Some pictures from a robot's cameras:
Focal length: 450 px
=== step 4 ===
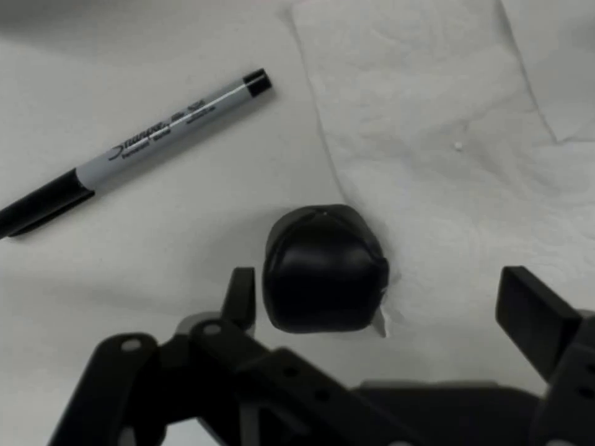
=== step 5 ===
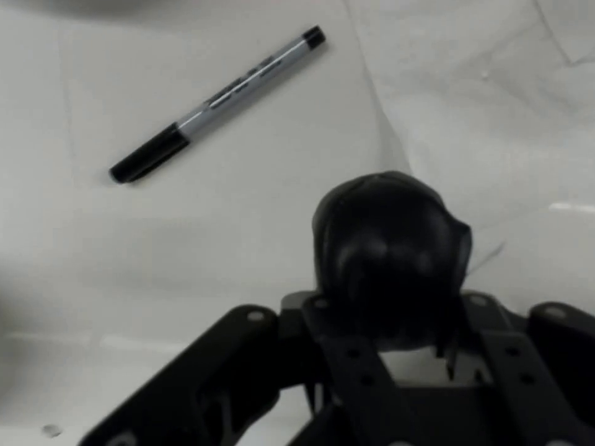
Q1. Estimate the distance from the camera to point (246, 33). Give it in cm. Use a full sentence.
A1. Along the camera's viewing axis, point (246, 33) is 23.1 centimetres out.

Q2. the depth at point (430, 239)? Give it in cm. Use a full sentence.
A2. Relative to the camera, point (430, 239) sits at a depth of 13.1 centimetres.

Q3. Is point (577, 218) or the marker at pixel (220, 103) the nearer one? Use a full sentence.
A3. In this photo, of point (577, 218) and the marker at pixel (220, 103), the one closer to the camera is the marker at pixel (220, 103).

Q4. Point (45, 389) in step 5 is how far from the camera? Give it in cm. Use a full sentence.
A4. Point (45, 389) in step 5 appears at a camera distance of 34.0 centimetres.

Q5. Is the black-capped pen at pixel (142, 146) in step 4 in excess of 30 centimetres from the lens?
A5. Nope

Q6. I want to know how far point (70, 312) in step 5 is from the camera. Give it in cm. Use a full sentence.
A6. Seen from the camera, point (70, 312) in step 5 lies at a depth of 30.8 centimetres.

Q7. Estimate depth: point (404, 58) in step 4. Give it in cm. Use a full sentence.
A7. The camera sees point (404, 58) in step 4 at a depth of 18.8 centimetres.

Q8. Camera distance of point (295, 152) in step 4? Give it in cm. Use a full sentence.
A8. The photo places point (295, 152) in step 4 at a depth of 20.1 centimetres.

